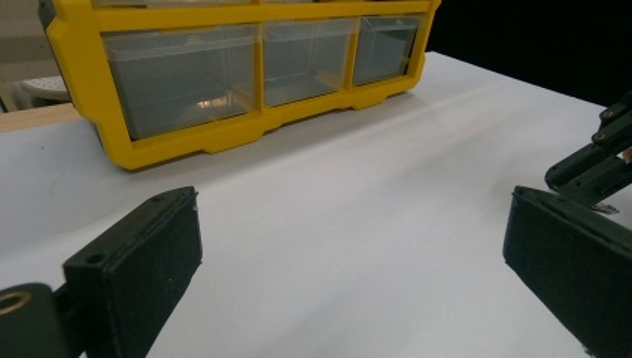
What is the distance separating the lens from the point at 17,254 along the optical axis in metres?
0.191

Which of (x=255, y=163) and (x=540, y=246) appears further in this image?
(x=255, y=163)

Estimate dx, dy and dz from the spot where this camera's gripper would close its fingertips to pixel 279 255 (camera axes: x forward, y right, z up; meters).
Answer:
(0.095, -0.033, -0.043)

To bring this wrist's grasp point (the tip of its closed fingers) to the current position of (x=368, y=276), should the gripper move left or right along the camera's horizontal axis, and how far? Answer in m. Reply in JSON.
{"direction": "right", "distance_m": 0.023}

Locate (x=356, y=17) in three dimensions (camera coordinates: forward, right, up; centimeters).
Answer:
(33.0, 4.4, 16.6)

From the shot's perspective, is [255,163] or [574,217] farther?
[255,163]

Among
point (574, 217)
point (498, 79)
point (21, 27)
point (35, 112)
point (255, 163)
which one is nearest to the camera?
point (574, 217)

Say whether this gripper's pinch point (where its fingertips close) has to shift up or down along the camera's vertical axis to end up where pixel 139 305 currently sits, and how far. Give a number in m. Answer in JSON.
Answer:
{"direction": "down", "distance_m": 0.019}

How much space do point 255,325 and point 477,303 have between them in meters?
0.131

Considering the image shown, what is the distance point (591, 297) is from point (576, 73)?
2.961 ft

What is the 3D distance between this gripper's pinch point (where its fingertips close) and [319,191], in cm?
15.2

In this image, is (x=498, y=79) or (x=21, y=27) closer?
(x=498, y=79)

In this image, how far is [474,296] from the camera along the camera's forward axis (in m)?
0.196

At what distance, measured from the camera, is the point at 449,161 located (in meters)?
0.320

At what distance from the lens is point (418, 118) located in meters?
0.396

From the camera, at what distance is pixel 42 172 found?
0.252 m

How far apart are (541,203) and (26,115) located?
0.441 meters

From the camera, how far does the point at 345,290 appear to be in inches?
7.53

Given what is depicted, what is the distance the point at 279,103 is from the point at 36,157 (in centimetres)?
21.4

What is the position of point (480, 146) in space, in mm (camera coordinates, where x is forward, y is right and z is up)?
(351, 181, 34)

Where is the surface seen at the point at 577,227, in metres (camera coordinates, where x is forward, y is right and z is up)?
(0.066, 0.055, -0.010)

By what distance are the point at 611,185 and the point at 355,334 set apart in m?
0.202

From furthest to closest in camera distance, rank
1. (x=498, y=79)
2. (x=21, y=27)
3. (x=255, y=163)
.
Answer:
(x=21, y=27)
(x=498, y=79)
(x=255, y=163)

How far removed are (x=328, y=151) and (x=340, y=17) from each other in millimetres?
133

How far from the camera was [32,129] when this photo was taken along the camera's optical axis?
0.978ft

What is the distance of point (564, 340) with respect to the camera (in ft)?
0.584

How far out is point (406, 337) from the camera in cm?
17.1
